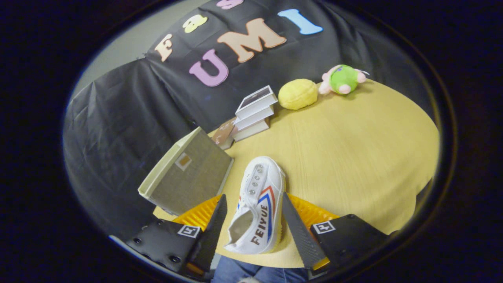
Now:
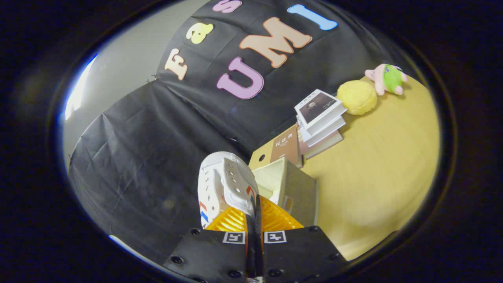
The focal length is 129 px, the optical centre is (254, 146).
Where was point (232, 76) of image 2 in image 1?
[203, 64]
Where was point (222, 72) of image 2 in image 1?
[196, 60]
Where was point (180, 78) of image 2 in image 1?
[162, 60]
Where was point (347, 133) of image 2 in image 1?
[276, 123]
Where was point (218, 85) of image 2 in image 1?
[190, 71]
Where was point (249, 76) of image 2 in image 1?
[217, 67]
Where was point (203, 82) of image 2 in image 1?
[179, 66]
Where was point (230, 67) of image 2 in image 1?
[204, 57]
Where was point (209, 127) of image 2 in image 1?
[172, 107]
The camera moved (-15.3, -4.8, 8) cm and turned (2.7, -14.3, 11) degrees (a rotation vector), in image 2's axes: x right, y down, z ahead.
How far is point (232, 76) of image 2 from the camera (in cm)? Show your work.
Match in image 1: (203, 64)
Lens distortion: too large to triangulate
Estimated depth: about 77.9 cm
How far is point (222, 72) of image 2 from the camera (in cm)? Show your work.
Match in image 1: (196, 60)
Lens distortion: too large to triangulate
Estimated depth: about 76.9 cm
